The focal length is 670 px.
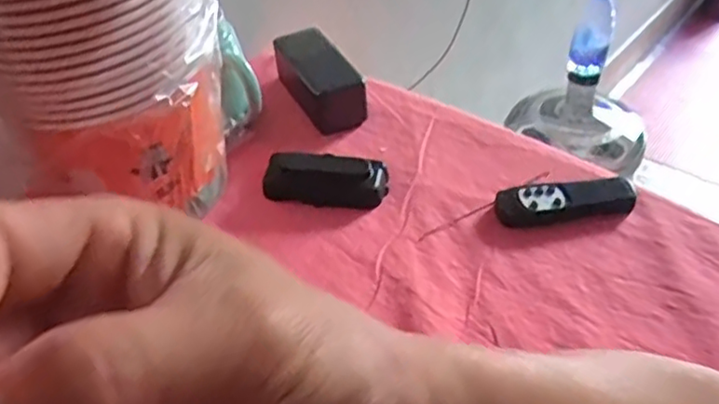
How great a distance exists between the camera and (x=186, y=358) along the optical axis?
133 millimetres

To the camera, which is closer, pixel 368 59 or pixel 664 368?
pixel 664 368

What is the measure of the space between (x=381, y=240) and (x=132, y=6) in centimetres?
25.8

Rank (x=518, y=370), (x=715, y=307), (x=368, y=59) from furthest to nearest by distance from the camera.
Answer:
(x=368, y=59), (x=715, y=307), (x=518, y=370)

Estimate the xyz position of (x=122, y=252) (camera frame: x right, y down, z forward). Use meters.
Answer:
(-0.057, 0.012, 0.161)

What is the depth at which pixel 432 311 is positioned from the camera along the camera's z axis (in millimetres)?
495

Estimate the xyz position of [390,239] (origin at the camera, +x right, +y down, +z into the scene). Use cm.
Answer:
(2.6, 3.1, 55.7)

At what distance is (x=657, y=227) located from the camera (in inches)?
21.83

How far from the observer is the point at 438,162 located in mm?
621

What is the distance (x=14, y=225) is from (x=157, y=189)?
1.317 ft

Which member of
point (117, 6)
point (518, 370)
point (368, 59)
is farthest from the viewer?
point (368, 59)

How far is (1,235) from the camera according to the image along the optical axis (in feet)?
0.46

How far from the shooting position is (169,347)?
0.434 feet

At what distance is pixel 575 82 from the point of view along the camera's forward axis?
1245 millimetres

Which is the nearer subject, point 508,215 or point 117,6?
point 117,6

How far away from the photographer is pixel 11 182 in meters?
0.52

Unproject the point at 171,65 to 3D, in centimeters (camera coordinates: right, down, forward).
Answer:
(-12.8, -9.3, 46.1)

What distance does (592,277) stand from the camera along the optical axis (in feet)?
1.69

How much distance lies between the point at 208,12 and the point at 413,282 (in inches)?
10.05

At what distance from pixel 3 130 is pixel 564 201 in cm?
44.3

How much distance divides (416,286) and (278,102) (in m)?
0.28

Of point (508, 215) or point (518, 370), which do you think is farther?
point (508, 215)

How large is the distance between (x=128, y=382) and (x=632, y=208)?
518 millimetres
